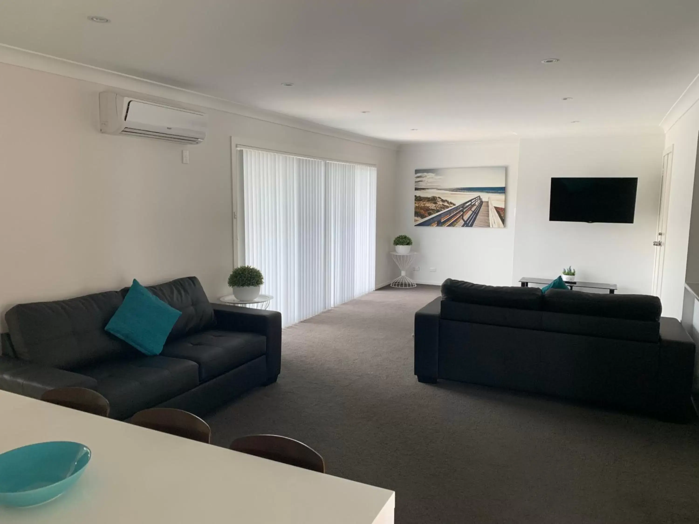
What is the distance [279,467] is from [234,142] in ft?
14.0

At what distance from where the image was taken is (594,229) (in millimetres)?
7598

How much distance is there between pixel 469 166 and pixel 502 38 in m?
5.88

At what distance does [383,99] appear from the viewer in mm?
4836

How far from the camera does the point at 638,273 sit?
742 cm

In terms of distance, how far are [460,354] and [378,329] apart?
2.06m

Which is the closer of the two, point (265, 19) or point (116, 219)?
point (265, 19)

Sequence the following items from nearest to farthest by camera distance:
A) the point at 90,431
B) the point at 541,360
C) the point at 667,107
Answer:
the point at 90,431 < the point at 541,360 < the point at 667,107

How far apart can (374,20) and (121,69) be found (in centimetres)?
211

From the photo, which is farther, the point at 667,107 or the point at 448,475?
the point at 667,107

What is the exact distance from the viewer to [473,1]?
2.43 meters

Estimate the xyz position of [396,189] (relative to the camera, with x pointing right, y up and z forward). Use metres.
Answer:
(0.86, 1.34, 9.42)

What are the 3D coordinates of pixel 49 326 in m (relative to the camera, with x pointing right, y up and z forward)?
(-1.90, -0.41, 3.25)

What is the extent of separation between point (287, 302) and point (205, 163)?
2036 mm

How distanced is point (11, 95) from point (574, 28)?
11.3 ft

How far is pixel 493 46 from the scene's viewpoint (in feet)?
10.4

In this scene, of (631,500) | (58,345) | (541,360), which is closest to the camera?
(631,500)

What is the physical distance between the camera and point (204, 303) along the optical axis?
441 cm

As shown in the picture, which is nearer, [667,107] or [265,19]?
[265,19]

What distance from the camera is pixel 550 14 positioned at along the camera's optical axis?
260 centimetres

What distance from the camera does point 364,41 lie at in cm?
305

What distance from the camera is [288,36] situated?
2.97m

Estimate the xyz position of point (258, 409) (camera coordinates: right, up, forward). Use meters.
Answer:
(-0.68, -1.10, 3.82)
